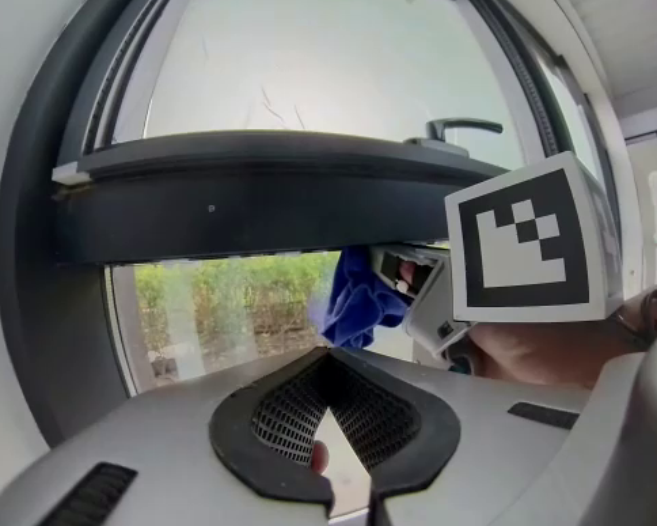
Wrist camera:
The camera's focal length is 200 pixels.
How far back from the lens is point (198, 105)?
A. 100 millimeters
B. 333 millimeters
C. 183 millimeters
C
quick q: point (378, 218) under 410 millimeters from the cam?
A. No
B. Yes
B
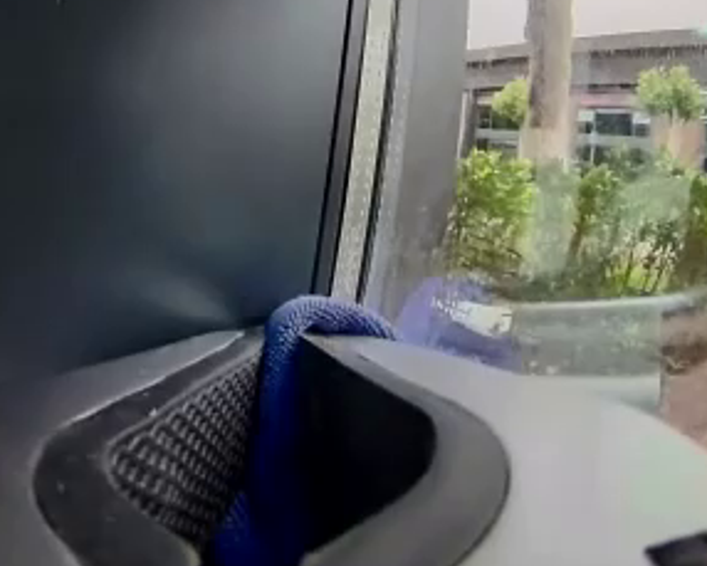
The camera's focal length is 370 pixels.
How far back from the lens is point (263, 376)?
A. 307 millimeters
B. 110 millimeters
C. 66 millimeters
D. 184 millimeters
B
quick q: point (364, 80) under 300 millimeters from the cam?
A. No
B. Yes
B
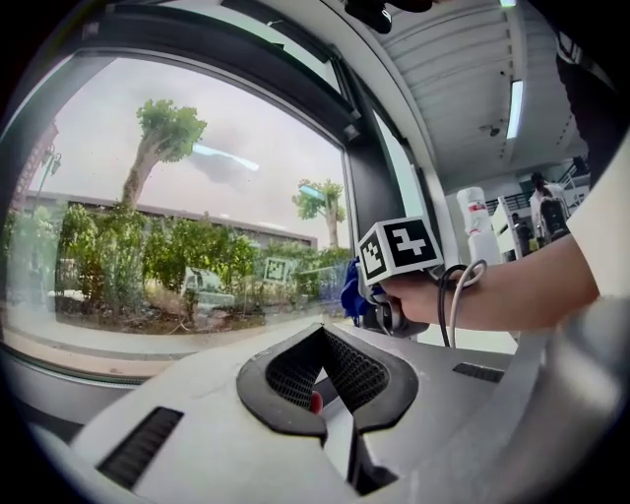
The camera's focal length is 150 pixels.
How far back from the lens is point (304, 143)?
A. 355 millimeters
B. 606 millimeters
A
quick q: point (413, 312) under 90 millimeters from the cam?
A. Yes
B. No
B
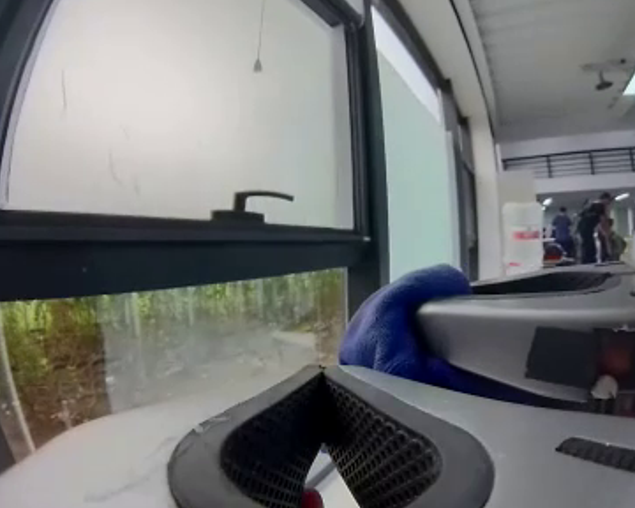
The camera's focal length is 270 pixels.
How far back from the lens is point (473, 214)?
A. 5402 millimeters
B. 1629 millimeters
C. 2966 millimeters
C
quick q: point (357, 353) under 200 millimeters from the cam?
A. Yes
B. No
A
